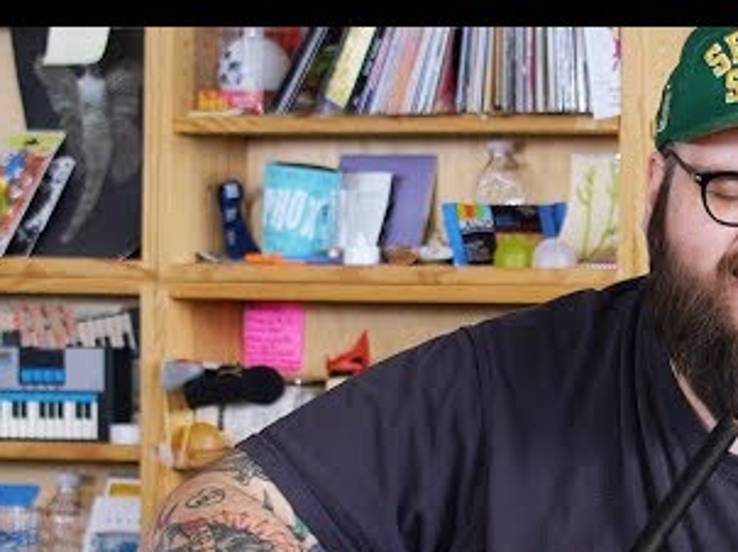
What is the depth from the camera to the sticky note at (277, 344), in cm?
425.0
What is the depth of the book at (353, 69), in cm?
398.8
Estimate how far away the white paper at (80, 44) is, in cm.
421.9
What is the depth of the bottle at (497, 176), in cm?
408.2
